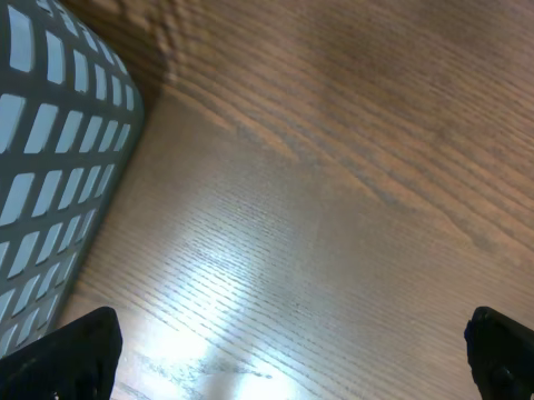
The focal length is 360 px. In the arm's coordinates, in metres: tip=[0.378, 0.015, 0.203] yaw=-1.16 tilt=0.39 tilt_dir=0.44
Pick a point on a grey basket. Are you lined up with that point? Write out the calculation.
Grey basket: at (38, 109)
Going straight down, the gripper lands at: (291, 223)
Error right in the image ≈ -0.109 m
Error up in the image ≈ 0.067 m
Image right, in the arm's axes = (cos(yaw), sin(yaw)) = (cos(-1.16), sin(-1.16)) = (0.399, -0.917)
Image up, in the arm's axes = (-sin(yaw), cos(yaw)) = (0.917, 0.399)
Move = error right · image right + error up · image up = -0.109 · (0.399, -0.917) + 0.067 · (0.917, 0.399) = (0.018, 0.127) m
Goal = tip + move = (0.378, 0.015) + (0.018, 0.127) = (0.396, 0.142) m
Length of the move = √(0.018² + 0.127²) = 0.128 m
Lined up (within 0.02 m)? 0.128 ≥ 0.02, so no
